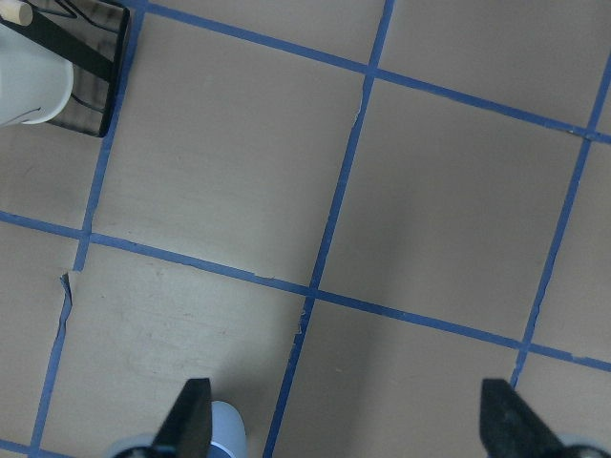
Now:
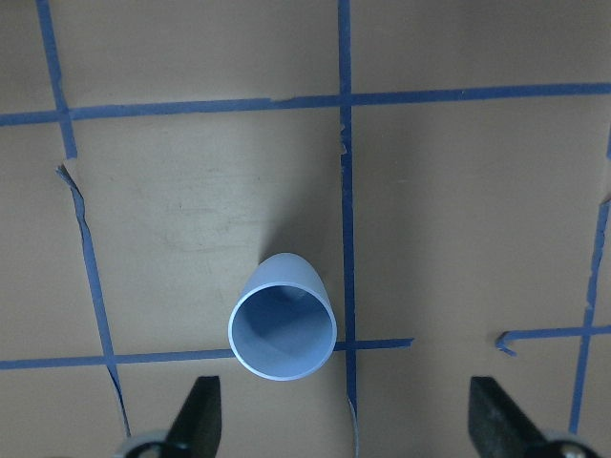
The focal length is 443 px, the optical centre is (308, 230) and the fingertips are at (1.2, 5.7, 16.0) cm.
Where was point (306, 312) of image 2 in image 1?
out of view
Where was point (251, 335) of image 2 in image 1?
out of view
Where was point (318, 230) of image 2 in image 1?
[258, 390]
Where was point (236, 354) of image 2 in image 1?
out of view
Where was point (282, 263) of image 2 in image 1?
[217, 412]
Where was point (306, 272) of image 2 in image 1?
[236, 430]
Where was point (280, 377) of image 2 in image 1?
out of view
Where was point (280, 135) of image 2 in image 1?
[252, 303]
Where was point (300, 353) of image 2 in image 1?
out of view
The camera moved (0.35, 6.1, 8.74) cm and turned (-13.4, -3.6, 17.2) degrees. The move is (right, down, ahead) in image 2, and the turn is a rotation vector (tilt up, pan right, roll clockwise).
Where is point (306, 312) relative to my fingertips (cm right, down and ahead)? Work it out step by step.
Match in image 1: out of view, so can't triangulate
Depth by eye ≈ 40.7 cm
Right of the camera = (x - centre x) × depth / focal length = (306 - 308) × 40.7 / 443 = -0.2 cm
Down from the camera = (y - centre y) × depth / focal length = (312 - 230) × 40.7 / 443 = 7.5 cm
Offset = (right, down, depth) - fingertips = (-0.2, 7.5, 40.7) - (1.2, 5.7, 16.0) = (-1.4, 1.8, 24.7) cm
Between the fingers? no
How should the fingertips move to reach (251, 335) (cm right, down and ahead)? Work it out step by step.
Match in image 1: out of view, so can't triangulate
Depth by eye ≈ 36.1 cm
Right of the camera = (x - centre x) × depth / focal length = (251 - 308) × 36.1 / 443 = -4.6 cm
Down from the camera = (y - centre y) × depth / focal length = (335 - 230) × 36.1 / 443 = 8.6 cm
Offset = (right, down, depth) - fingertips = (-4.6, 8.6, 36.1) - (1.2, 5.7, 16.0) = (-5.8, 2.9, 20.1) cm
Between the fingers? no
